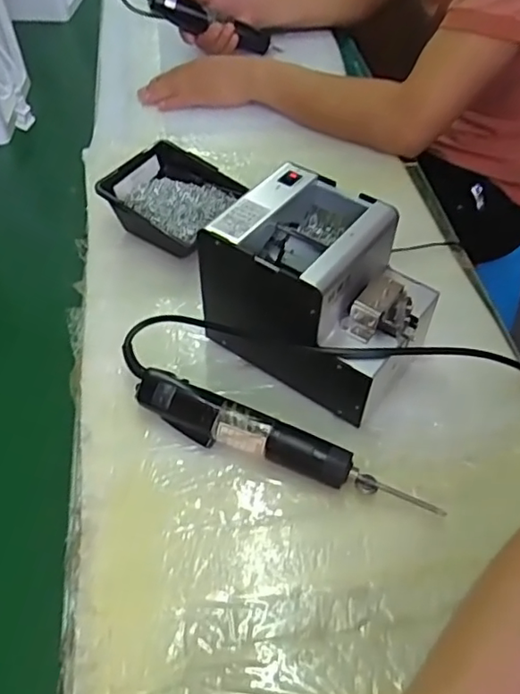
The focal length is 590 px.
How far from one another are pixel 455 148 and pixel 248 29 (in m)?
0.389

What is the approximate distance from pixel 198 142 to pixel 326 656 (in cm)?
68.9

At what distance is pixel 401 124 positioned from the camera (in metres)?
0.777

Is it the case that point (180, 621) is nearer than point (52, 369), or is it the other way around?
point (180, 621)

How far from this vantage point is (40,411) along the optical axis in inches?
27.29

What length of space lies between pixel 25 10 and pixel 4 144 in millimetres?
459

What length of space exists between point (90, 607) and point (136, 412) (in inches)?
6.93

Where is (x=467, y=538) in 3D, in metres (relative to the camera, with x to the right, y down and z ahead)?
(0.166, 0.153, 0.463)

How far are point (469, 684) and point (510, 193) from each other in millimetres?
806

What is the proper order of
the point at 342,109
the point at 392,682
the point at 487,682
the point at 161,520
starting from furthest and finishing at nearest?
the point at 342,109 > the point at 161,520 > the point at 392,682 > the point at 487,682

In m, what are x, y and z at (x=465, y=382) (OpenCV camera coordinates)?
(0.196, 0.034, 0.559)

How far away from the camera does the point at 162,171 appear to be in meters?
0.722

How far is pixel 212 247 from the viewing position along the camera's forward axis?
1.612 feet

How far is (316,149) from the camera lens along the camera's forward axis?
0.801m

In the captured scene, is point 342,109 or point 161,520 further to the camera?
point 342,109

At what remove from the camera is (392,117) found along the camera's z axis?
771 mm

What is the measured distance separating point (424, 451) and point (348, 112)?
47.9cm

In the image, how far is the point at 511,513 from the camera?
1.563ft

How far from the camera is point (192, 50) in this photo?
38.89 inches

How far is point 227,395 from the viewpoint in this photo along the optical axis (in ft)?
1.829

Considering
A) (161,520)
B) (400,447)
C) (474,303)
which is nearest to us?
(161,520)

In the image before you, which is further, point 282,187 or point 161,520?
point 282,187

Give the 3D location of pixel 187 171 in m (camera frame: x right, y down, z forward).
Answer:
(-0.086, -0.208, 0.709)
